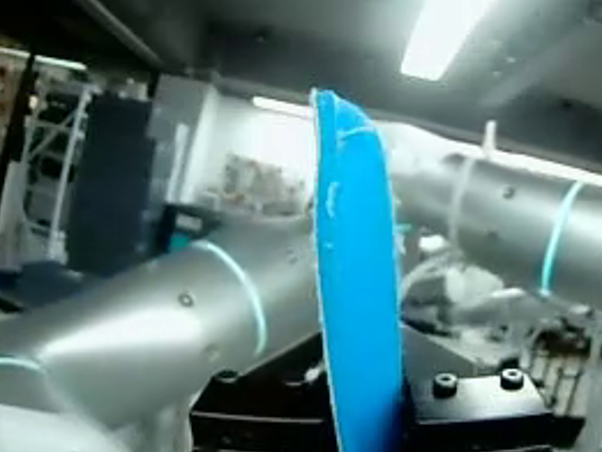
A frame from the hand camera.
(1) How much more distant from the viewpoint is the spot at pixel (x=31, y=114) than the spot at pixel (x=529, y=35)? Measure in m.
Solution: 1.09 metres.
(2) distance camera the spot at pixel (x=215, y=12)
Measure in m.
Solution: 3.90 metres.
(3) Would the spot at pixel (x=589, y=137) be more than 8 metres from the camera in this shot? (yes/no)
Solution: No.
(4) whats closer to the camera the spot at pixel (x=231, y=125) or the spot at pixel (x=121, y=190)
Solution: The spot at pixel (x=121, y=190).
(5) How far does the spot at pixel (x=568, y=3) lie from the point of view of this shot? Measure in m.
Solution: 2.30 metres.
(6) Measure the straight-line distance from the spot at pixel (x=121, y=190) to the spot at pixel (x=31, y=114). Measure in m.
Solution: 2.92 metres.
